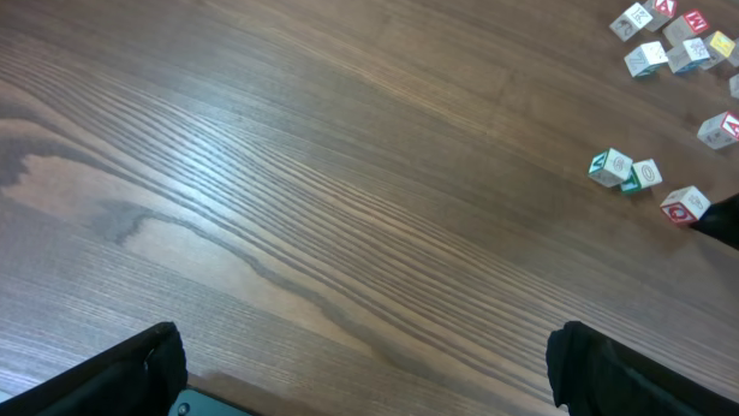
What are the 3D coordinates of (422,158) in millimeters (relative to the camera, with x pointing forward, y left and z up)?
(437, -59, 56)

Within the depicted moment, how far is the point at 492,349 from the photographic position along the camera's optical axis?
1.303 ft

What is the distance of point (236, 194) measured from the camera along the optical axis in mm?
399

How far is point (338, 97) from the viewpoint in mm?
441

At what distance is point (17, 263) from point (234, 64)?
28.3 centimetres

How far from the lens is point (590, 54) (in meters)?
0.51

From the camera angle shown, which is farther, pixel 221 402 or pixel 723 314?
pixel 723 314

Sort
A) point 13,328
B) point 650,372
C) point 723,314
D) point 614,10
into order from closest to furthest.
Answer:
point 650,372, point 13,328, point 723,314, point 614,10

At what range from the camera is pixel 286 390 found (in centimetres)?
36.1

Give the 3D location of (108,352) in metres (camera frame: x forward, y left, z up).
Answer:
(0.076, 0.051, -0.028)

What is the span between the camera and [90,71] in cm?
40.9

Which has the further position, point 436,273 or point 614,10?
point 614,10

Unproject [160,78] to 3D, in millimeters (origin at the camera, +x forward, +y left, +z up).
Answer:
(417, 225, 139)

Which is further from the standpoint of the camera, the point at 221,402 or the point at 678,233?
the point at 678,233

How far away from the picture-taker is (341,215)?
0.41 m

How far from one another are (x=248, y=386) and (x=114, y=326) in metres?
0.13

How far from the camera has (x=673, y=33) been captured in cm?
52.4

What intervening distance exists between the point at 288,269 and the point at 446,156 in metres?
0.21

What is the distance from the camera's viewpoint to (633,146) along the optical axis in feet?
1.58

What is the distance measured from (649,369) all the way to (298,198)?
36.3cm

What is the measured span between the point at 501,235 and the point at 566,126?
0.552 feet

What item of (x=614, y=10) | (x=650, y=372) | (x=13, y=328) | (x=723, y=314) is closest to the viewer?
(x=650, y=372)

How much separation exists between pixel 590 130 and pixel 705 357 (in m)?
0.29
